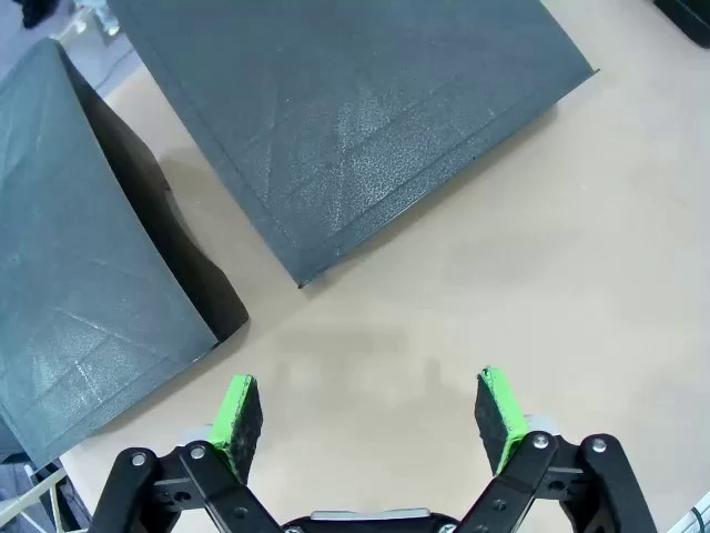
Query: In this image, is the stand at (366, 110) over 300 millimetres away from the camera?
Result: nope
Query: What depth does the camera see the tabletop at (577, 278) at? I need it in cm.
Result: Roughly 23.2 centimetres from the viewpoint.
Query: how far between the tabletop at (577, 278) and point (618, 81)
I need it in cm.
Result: About 16.5 centimetres apart.
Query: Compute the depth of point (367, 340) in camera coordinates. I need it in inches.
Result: Roughly 9.8 inches.
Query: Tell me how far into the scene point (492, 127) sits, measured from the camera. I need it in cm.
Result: 19.1 centimetres from the camera.
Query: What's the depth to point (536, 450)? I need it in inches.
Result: I'd estimate 3.4 inches.
